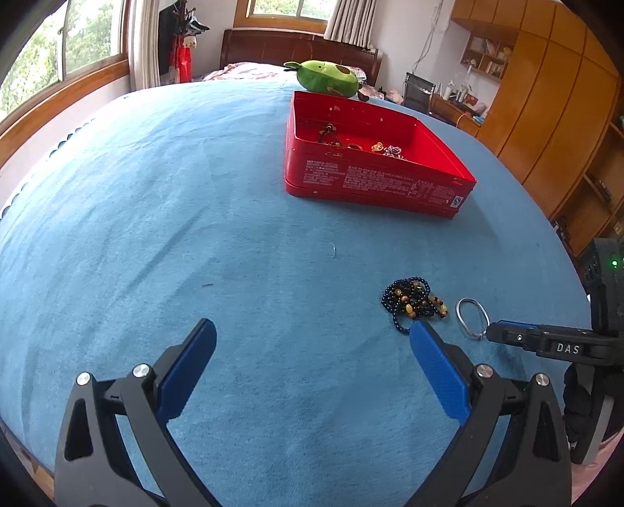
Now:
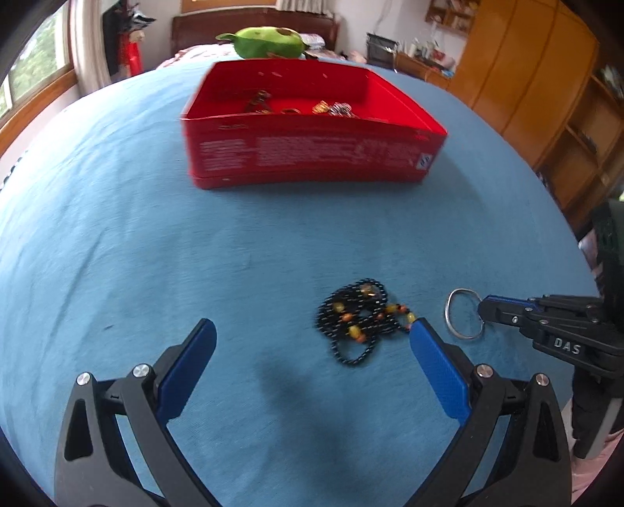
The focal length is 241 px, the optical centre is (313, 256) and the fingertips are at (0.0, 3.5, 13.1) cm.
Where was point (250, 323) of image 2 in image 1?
[338, 295]
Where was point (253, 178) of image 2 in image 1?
[334, 195]
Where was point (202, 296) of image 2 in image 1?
[300, 272]
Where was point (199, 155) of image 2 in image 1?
[302, 169]
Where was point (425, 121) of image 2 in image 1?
[460, 170]
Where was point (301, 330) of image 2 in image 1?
[372, 305]
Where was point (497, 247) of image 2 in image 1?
[506, 274]
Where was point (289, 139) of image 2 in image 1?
[369, 171]
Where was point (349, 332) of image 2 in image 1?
[405, 309]
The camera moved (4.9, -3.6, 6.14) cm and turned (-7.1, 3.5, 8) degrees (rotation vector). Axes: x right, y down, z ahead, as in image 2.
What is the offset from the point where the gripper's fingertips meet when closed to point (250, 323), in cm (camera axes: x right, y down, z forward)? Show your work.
Same point in image 1: (338, 295)
Lens distortion: small
Corrected for the turn = (338, 295) rotated by (7.1, -3.5, -8) degrees = (326, 262)
Disparity in x = 326 - 250 = 76 px
Pixels from centre = 326 - 313 = 13 px
Depth = (focal length * move right - pixels from centre * move ahead) / disparity = (241 * 4.9 - 13 * 6.14) / 76 = (1180.9 - 79.82) / 76 = 1101.08 / 76 = 14.5 cm
Right of the camera ≈ -4.0 cm
Down from the camera ≈ 4.2 cm
Offset = (right, down, depth) - fingertips = (-4.0, 4.2, 14.5) - (0.0, 3.5, 13.1) = (-4.0, 0.7, 1.4) cm
Would the fingertips close on that exact spot? maybe
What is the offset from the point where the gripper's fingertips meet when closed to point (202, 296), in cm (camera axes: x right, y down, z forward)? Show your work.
Same point in image 1: (300, 272)
Lens distortion: too large to triangulate
Depth by eye ≈ 14.3 cm
Right of the camera ≈ -7.2 cm
Down from the camera ≈ 2.6 cm
Offset = (right, down, depth) - fingertips = (-7.2, 2.6, 14.3) - (0.0, 3.5, 13.1) = (-7.2, -0.9, 1.2) cm
Would the fingertips close on that exact spot? no
